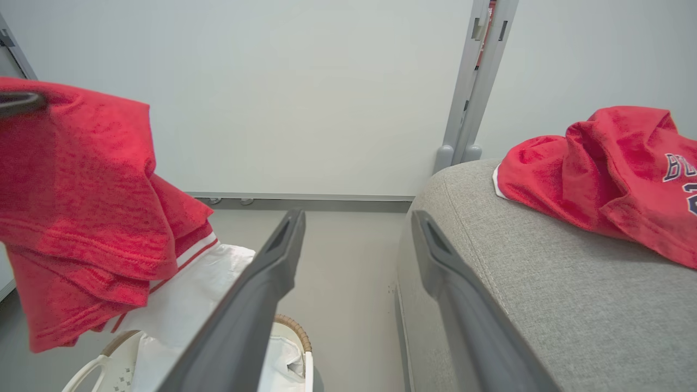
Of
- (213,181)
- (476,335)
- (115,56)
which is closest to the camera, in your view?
(476,335)

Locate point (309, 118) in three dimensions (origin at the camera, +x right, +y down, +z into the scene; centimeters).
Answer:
(-9.2, -18.0, 62.3)

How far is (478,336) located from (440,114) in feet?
2.021

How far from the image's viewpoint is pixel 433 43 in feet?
1.719

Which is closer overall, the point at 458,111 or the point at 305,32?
the point at 305,32

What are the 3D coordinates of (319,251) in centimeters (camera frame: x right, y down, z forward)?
(-7.5, 14.4, 69.2)

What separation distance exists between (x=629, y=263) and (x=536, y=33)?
1.603ft

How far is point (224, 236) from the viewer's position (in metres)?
0.736

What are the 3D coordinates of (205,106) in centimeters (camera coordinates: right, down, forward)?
(-33.2, -20.8, 61.0)

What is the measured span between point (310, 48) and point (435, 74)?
0.266m

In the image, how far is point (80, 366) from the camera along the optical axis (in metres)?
0.471

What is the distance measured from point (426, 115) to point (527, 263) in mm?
445

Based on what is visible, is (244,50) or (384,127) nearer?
(244,50)

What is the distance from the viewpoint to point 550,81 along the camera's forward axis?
0.555 m

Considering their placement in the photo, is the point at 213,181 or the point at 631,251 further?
the point at 213,181

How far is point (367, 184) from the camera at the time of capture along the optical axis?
728 mm

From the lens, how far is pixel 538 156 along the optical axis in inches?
13.02

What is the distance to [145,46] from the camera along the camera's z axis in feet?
1.751

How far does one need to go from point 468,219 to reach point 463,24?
417 mm

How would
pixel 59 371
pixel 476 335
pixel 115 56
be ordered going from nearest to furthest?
pixel 476 335
pixel 59 371
pixel 115 56

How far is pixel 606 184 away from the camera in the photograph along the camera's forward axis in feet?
0.749

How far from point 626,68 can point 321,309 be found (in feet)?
2.690

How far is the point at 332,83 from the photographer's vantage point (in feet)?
1.886
